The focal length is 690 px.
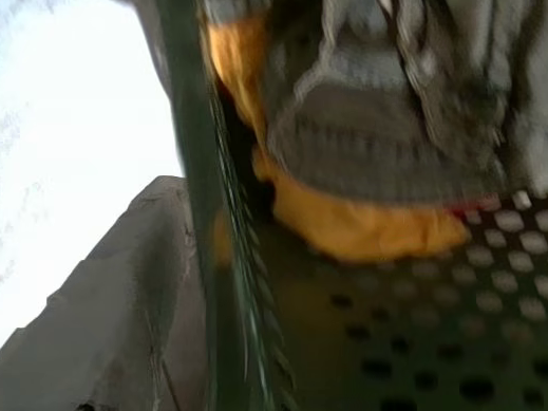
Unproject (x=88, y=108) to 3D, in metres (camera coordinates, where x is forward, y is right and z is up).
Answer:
(0.483, -0.123, 0.064)

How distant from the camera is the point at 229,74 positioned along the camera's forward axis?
1.240ft

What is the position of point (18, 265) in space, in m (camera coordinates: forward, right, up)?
(0.509, -0.180, -0.044)

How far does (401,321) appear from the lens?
354 millimetres

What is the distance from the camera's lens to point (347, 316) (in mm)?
358

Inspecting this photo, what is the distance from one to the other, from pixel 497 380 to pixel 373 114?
160 mm

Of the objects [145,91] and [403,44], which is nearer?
[403,44]

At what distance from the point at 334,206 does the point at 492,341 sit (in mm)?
125

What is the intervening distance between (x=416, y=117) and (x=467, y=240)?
9.0 centimetres

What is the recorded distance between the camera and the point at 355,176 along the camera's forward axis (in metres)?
0.391

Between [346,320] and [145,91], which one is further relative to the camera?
[145,91]

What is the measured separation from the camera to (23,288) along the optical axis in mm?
516

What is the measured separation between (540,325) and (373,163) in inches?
5.03

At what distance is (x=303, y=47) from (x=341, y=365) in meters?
0.152

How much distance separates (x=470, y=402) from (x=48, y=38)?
1.114 ft

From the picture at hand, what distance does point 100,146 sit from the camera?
49.3cm

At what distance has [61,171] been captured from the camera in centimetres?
49.4

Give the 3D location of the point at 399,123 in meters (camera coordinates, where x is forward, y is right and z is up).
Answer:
(0.388, 0.072, 0.046)

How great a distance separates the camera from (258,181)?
42.7 centimetres

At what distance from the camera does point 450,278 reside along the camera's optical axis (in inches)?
15.34
